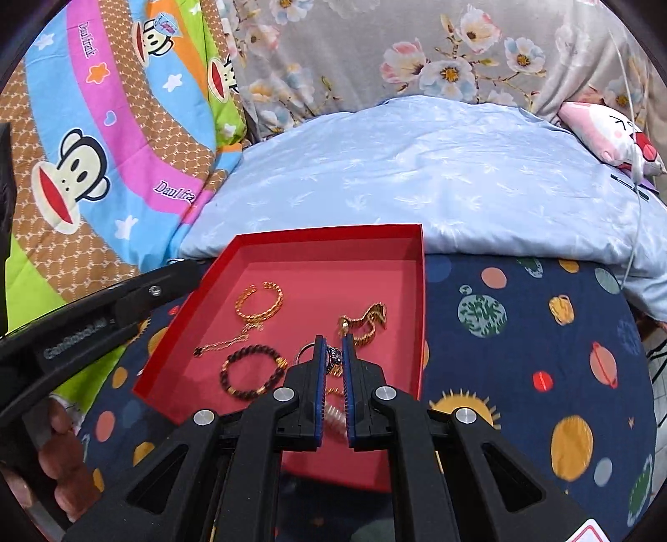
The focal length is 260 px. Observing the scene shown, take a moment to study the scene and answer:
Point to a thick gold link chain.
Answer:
[366,321]

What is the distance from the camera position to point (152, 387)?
19.4 cm

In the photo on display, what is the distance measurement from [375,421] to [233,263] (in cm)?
30.4

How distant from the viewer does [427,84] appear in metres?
0.704

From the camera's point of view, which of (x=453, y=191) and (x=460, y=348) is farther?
(x=453, y=191)

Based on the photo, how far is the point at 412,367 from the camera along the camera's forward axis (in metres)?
0.196

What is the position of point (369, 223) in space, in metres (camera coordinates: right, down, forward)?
(0.042, -0.070, 0.309)

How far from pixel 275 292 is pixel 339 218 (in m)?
0.127

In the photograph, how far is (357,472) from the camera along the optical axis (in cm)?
14.4

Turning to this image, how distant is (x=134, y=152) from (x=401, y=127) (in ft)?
2.353

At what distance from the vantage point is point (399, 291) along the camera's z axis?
0.262 m

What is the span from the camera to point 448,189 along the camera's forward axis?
1.093ft

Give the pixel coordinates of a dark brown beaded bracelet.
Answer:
(250,373)

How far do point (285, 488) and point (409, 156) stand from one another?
538 millimetres

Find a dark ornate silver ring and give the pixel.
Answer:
(332, 358)

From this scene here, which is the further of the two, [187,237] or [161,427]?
[187,237]

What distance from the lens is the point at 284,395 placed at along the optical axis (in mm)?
76

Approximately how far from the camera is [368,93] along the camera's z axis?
31.36 inches

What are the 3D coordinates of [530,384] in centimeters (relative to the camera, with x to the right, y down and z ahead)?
(16.0, 8.5, 15.4)

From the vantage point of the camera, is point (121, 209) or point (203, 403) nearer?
point (203, 403)

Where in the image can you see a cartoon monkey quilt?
(104,145)

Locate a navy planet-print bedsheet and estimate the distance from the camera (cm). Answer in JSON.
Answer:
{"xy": [521, 354], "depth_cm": 17.6}
